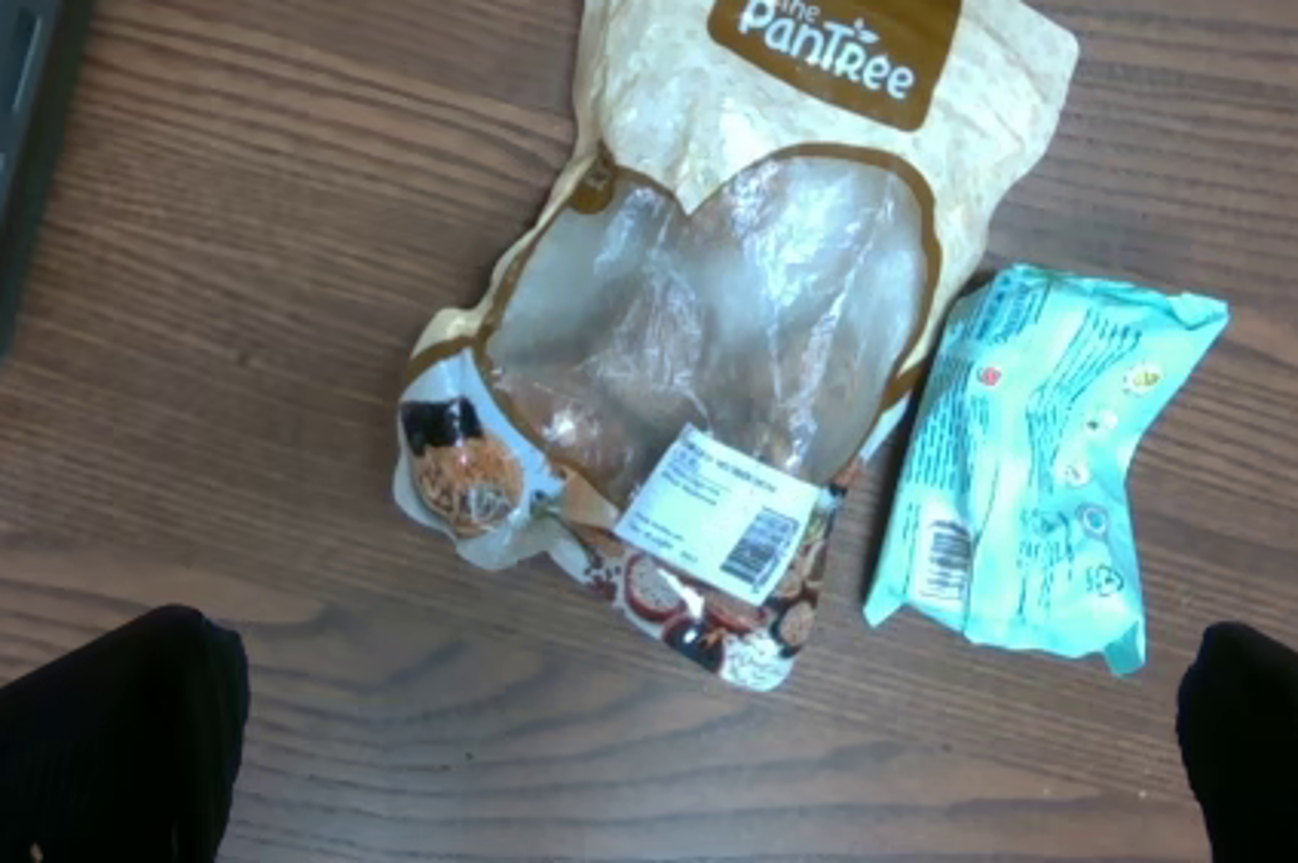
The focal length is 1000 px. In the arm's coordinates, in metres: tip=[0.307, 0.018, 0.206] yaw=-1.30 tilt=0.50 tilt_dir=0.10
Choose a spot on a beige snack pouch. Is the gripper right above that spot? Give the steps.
Beige snack pouch: pixel (650, 408)
Spot straight below the gripper: (638, 459)
Offset right in the picture ≈ 0.003 m
Offset up in the picture ≈ 0.014 m
Picture right, in the arm's axes = (cos(yaw), sin(yaw)) = (cos(-1.30), sin(-1.30)) = (0.267, -0.964)
Picture up, in the arm's axes = (-sin(yaw), cos(yaw)) = (0.964, 0.267)
Move = offset right × picture right + offset up × picture up = 0.003 × (0.267, -0.964) + 0.014 × (0.964, 0.267) = (0.014, 0.001) m
Target = tip + move = (0.307, 0.018) + (0.014, 0.001) = (0.321, 0.019) m
Distance to move = √(0.014² + 0.001²) = 0.014 m
Lined up (within 0.02 m)? 0.014 < 0.02, so yes
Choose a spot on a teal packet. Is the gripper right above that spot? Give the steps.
Teal packet: pixel (1072, 353)
Spot straight below the gripper: (638, 459)
Offset right in the picture ≈ 0.124 m
Offset up in the picture ≈ 0.031 m
Picture right, in the arm's axes = (cos(yaw), sin(yaw)) = (cos(-1.30), sin(-1.30)) = (0.267, -0.964)
Picture up, in the arm's axes = (-sin(yaw), cos(yaw)) = (0.964, 0.267)
Move = offset right × picture right + offset up × picture up = 0.124 × (0.267, -0.964) + 0.031 × (0.964, 0.267) = (0.063, -0.111) m
Target = tip + move = (0.307, 0.018) + (0.063, -0.111) = (0.370, -0.093) m
Distance to move = √(0.063² + (-0.111)²) = 0.128 m
Lined up (within 0.02 m)? 0.128 ≥ 0.02, so no
